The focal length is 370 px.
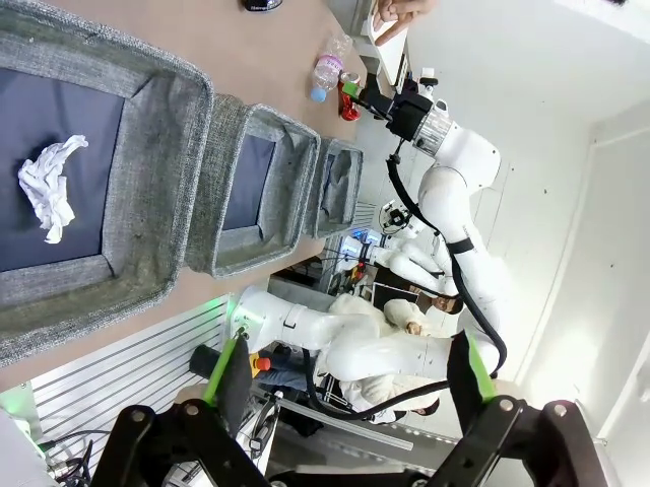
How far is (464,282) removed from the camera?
706 mm

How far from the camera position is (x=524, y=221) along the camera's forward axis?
3409mm

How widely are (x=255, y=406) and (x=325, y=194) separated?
75.2 centimetres

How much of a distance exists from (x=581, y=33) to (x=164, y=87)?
2.473 meters

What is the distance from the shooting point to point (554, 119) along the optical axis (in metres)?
3.146

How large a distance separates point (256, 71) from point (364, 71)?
64.2 cm

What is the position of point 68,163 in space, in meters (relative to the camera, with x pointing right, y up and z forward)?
(-0.229, 0.075, 0.262)

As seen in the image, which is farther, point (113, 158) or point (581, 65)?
point (581, 65)

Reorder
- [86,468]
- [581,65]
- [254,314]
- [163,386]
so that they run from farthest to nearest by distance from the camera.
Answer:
[581,65]
[254,314]
[163,386]
[86,468]

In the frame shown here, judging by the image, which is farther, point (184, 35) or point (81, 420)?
point (81, 420)

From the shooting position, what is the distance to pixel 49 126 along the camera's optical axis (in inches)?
9.01

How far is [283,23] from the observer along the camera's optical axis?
0.531m

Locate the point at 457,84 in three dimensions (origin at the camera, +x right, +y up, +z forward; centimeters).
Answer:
(134.7, 170.8, 341.0)

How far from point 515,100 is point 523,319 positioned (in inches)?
89.81

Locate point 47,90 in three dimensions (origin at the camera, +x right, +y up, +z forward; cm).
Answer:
(-22.5, 12.7, 21.3)

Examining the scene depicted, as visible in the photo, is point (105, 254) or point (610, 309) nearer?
point (105, 254)

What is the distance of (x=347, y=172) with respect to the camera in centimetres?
96.7

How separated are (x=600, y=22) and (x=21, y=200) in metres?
2.497

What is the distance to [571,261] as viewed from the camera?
3.052 metres

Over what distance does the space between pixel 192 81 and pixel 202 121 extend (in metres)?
0.039

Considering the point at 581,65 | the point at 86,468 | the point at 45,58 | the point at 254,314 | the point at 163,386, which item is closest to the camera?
the point at 45,58

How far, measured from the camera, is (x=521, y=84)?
9.312 feet

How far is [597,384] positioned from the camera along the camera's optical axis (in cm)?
194.0
